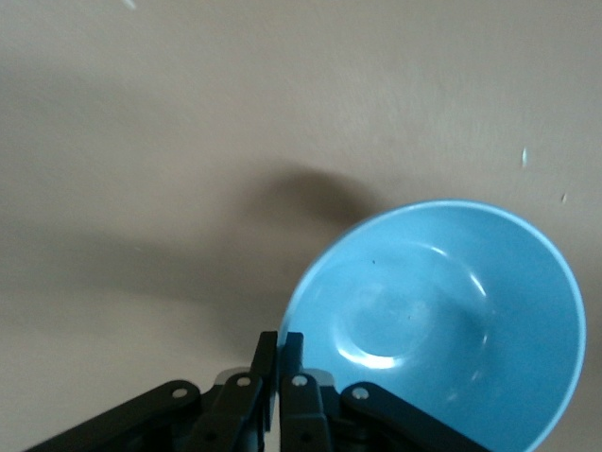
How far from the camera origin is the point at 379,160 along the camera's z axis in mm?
220

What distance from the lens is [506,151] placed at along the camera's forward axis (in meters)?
0.23

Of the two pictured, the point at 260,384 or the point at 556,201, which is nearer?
the point at 260,384

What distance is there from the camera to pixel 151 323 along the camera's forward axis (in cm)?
22.3

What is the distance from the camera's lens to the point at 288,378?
121 millimetres

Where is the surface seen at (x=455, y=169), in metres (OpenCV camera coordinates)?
(0.098, -0.036, 0.231)

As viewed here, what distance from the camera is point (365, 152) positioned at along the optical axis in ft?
0.71

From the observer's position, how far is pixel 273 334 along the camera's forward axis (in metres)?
0.16

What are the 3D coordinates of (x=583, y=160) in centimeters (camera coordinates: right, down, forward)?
(19.1, -4.5, 24.5)

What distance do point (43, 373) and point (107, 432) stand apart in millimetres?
166

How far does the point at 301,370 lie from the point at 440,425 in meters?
0.05

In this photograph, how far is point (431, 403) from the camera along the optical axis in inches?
7.23

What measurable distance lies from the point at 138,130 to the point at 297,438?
0.17 meters

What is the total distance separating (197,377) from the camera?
240 mm

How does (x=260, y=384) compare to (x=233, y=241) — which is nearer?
(x=260, y=384)

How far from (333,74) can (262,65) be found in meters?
0.04

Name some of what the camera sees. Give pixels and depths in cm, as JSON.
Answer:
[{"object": "blue bowl", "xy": [441, 321], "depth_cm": 19.2}]
